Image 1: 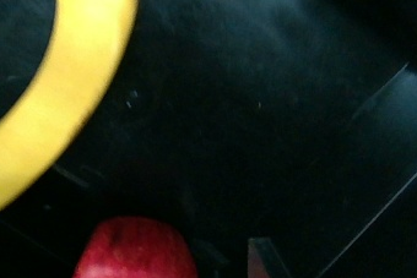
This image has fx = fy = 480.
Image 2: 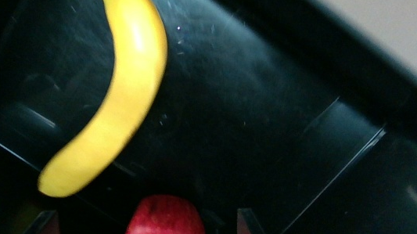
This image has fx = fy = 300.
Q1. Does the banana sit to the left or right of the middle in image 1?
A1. left

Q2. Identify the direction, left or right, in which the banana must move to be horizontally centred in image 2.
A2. right

